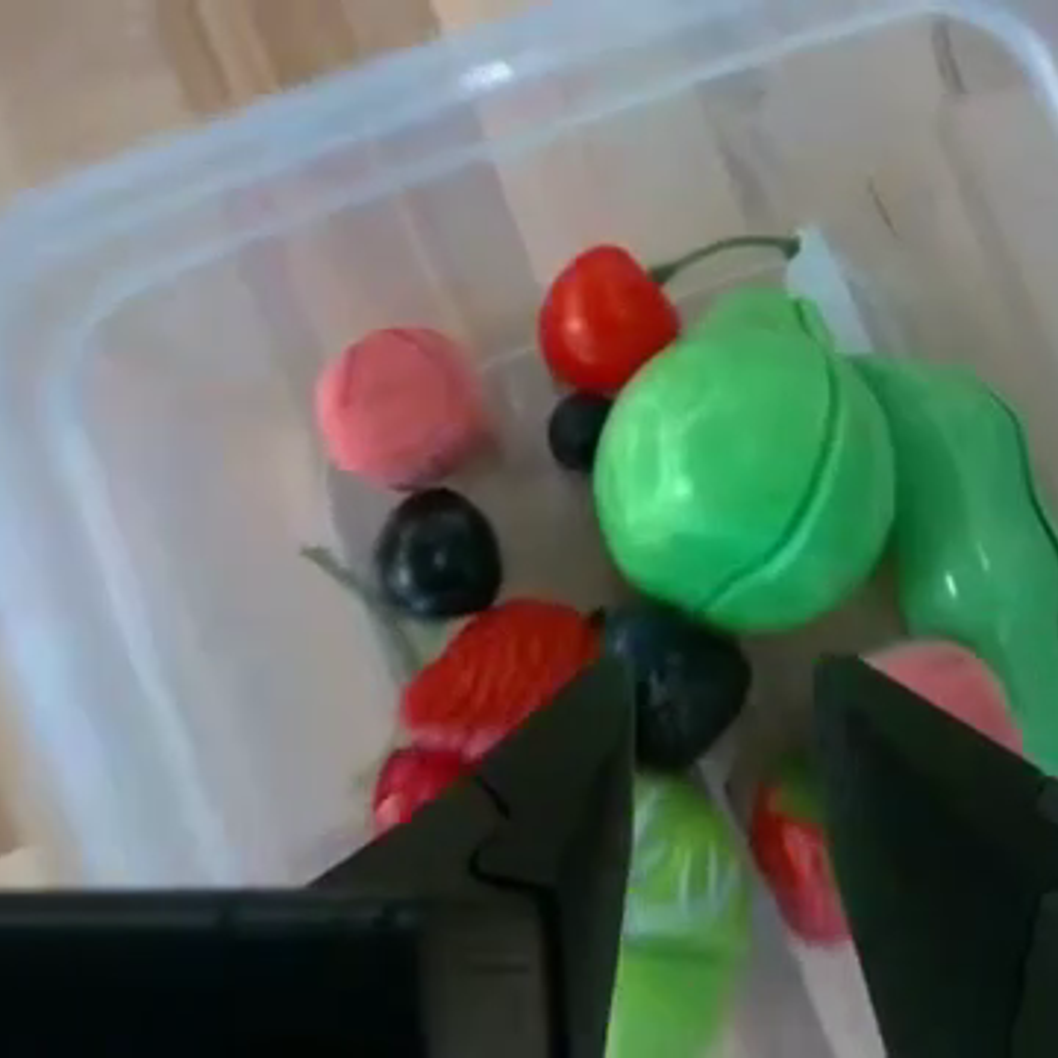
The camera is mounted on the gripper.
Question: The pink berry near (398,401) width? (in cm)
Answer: 3.0 centimeters

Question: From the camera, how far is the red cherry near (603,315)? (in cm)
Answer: 16.3 centimeters

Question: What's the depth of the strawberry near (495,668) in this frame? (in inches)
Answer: 6.2 inches

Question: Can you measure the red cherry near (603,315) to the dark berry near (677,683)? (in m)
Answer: 0.064 meters

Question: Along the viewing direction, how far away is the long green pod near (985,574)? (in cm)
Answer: 15.2 centimeters

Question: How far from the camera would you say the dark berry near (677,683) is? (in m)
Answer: 0.158 meters

